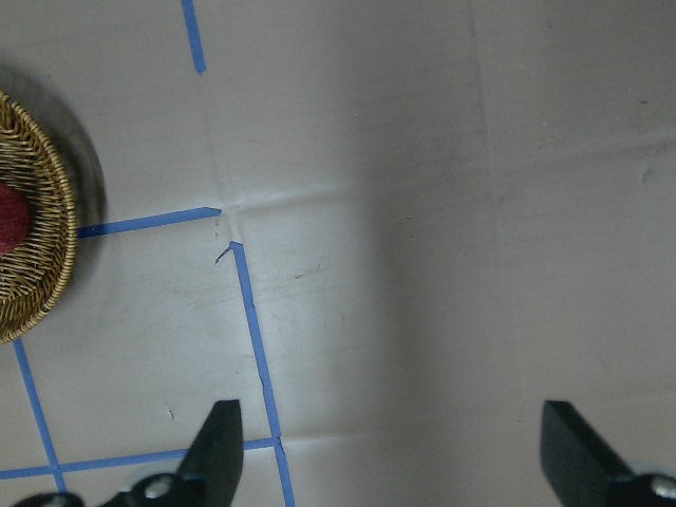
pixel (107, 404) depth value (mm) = 494
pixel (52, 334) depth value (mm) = 481
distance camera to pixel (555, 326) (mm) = 460
